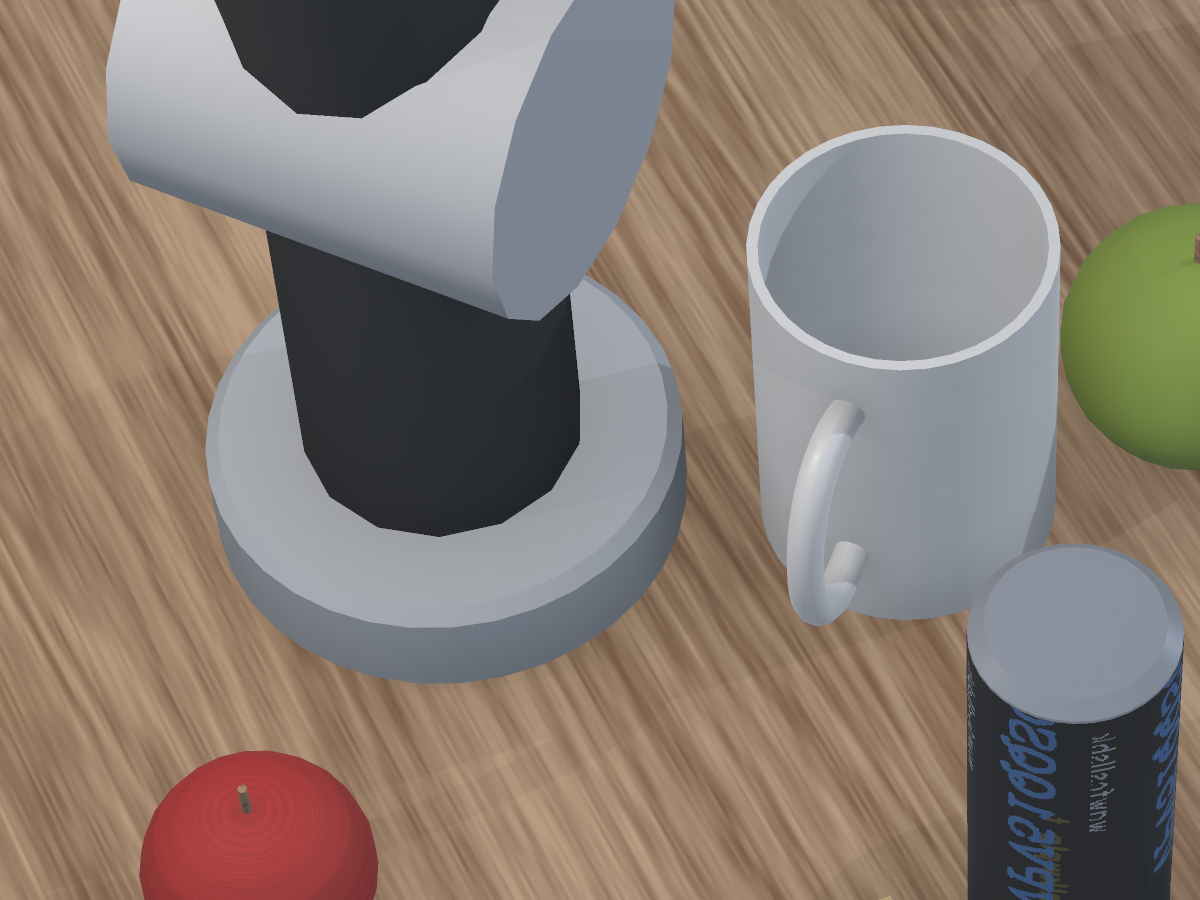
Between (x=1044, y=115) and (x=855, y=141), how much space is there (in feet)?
0.533

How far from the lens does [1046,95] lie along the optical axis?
5.113 ft

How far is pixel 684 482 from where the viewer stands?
57.68 inches

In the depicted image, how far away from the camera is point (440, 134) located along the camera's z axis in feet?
4.191

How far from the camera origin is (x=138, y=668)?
145.5cm

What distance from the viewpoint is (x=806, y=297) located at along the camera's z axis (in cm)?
144.5

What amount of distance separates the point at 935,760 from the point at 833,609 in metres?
0.052

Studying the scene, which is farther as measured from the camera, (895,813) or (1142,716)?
(895,813)

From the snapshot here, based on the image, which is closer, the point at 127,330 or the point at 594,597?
the point at 594,597

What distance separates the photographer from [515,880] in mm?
1406

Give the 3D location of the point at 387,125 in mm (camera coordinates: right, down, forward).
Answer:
(-52, -79, 1282)

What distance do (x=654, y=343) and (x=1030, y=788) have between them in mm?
224

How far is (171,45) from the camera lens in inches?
51.22

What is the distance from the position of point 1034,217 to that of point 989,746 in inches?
6.58

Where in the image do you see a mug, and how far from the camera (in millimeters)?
(912, 436), 1381 millimeters

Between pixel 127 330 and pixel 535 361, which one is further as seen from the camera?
pixel 127 330

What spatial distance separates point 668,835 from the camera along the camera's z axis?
1.412m

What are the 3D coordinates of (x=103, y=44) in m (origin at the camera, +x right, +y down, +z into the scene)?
(-0.151, -0.123, 1.592)
